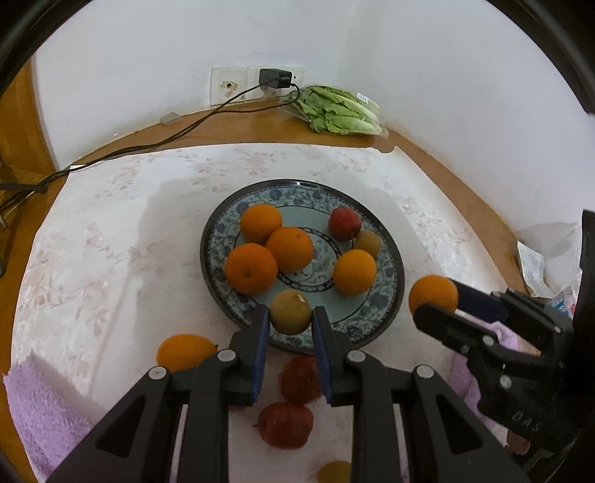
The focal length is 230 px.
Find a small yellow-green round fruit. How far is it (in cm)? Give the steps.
Location: (290, 311)
Opposite edges: (279, 293), (299, 333)
Apparent span = sqrt((299 - 279)^2 + (333 - 293)^2) = 45 px
Actual span: about 2.4 cm
Distance from the camera = focal length * actual span / apparent span = 230 * 2.4 / 45 = 12.3 cm
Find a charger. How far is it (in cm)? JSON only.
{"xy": [269, 77], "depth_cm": 38.2}
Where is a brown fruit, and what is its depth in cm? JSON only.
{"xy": [283, 425], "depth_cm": 9.6}
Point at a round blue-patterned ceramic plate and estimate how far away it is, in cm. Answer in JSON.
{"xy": [304, 203], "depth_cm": 23.3}
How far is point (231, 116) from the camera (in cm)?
37.4
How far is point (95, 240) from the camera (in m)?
0.163
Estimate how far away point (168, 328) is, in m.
0.139
